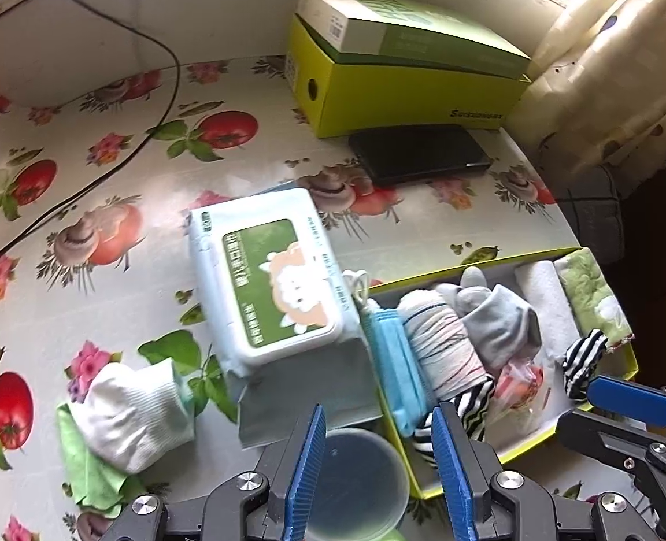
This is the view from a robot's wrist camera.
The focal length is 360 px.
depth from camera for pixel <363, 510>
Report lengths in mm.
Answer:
165
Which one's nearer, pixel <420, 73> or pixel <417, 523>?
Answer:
pixel <417, 523>
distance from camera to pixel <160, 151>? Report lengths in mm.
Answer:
337
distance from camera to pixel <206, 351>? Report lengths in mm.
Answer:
250
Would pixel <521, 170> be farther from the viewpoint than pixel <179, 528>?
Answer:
yes
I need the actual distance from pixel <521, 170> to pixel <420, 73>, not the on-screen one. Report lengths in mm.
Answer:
198
